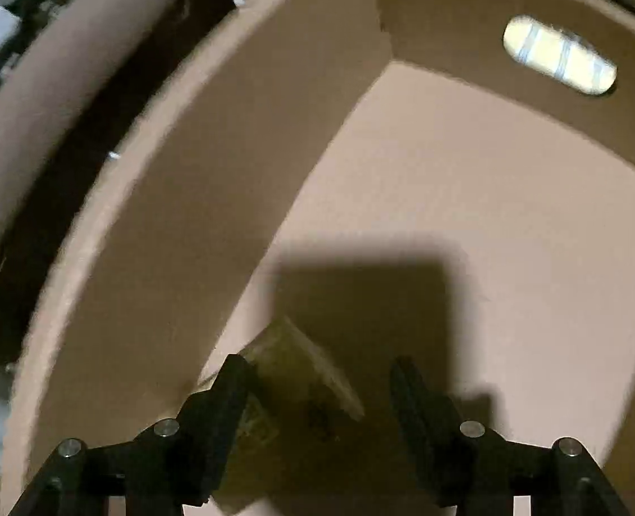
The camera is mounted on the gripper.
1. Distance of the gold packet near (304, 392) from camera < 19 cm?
yep
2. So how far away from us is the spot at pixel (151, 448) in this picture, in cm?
about 6.7 cm
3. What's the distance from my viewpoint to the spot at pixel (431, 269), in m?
about 0.149 m
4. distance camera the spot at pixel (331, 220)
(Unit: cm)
about 16.6 cm
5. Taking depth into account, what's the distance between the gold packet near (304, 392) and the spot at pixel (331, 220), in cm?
about 8.2 cm
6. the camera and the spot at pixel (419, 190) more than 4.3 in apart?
yep
